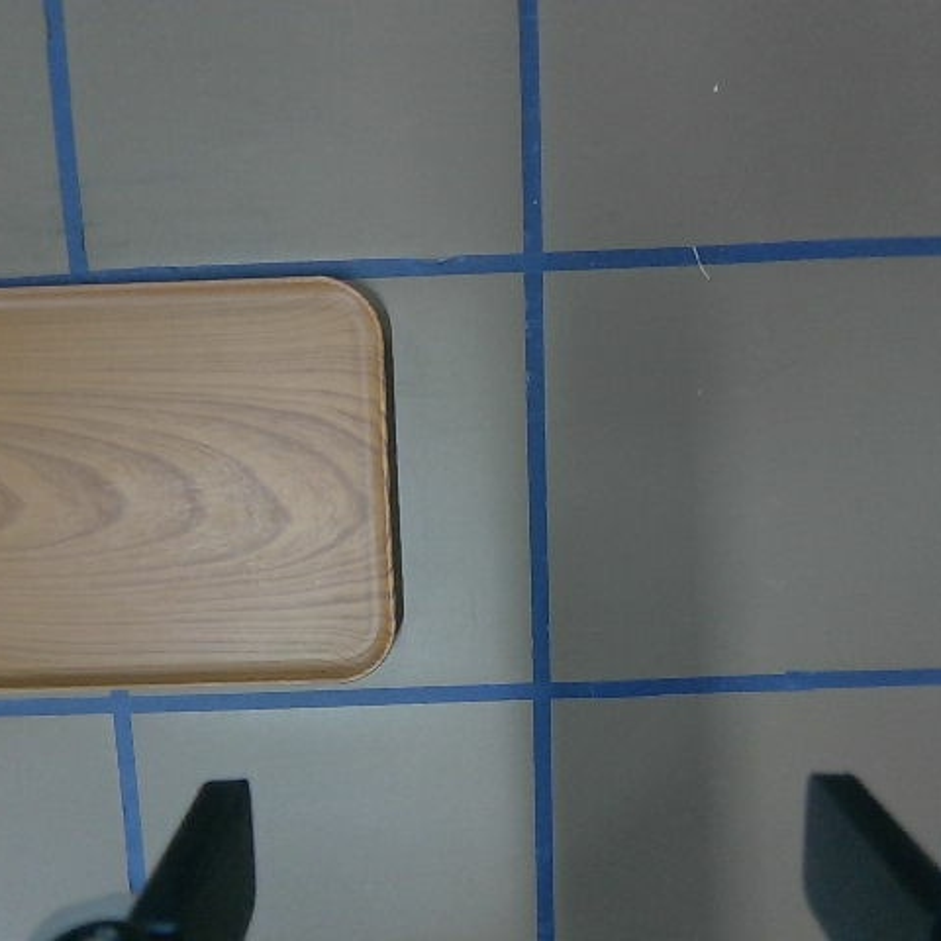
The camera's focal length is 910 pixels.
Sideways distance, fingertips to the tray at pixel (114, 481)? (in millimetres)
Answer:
Left by 199 mm
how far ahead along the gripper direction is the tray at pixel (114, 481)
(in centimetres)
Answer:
34.4 cm
